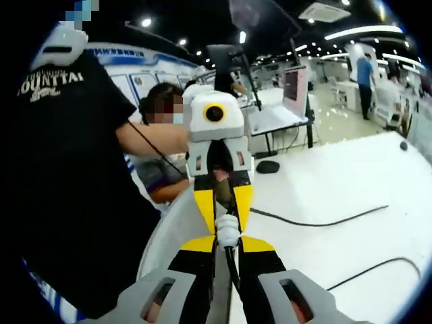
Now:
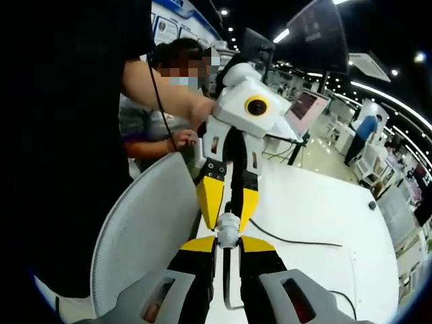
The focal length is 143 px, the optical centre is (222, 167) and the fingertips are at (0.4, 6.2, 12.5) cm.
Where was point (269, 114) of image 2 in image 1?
[229, 113]
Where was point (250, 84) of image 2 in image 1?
[198, 99]
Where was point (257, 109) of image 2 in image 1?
[215, 114]
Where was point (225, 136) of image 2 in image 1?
[207, 151]
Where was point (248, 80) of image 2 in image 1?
[195, 97]
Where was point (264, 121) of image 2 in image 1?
[229, 121]
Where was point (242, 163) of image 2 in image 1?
[229, 166]
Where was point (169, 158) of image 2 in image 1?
[186, 191]
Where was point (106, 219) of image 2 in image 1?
[144, 252]
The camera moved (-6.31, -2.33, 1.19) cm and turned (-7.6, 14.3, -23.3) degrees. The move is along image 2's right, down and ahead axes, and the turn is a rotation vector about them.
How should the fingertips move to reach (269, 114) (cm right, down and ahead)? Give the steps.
Same point in image 1: (229, 113)
Lens distortion: too large to triangulate
Depth ≈ 15.6 cm
Right of the camera ≈ 5.7 cm
Down from the camera ≈ -6.3 cm
From the fingertips = (right, down, depth) − fingertips = (5.7, -6.3, 15.6) − (0.4, 6.2, 12.5) = (5.3, -12.5, 3.1) cm
Between the fingers? no
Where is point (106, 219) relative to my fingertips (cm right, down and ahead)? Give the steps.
Same point in image 1: (144, 252)
Lens distortion: significant, but it mostly cancels in the depth
Corrected for the turn = (144, 252) rotated by (7.6, -14.3, 23.3) degrees = (66, 194)
Shift in x = 66 − 106 = -40 px
Pixels from centre = 66 − 222 = -156 px
Depth = (focal length × move right − pixels from centre × move ahead) ÷ shift = (143 × (-6.31) − (-156) × 1.19) ÷ (-40) = (-902.33 − (-185.64)) ÷ (-40) = -716.69 ÷ (-40) = 17.9 cm
Right of the camera ≈ -20.6 cm
Down from the camera ≈ 9.3 cm
From the fingertips = (right, down, depth) − fingertips = (-20.6, 9.3, 17.9) − (0.4, 6.2, 12.5) = (-21.0, 3.1, 5.4) cm
Between the fingers? no
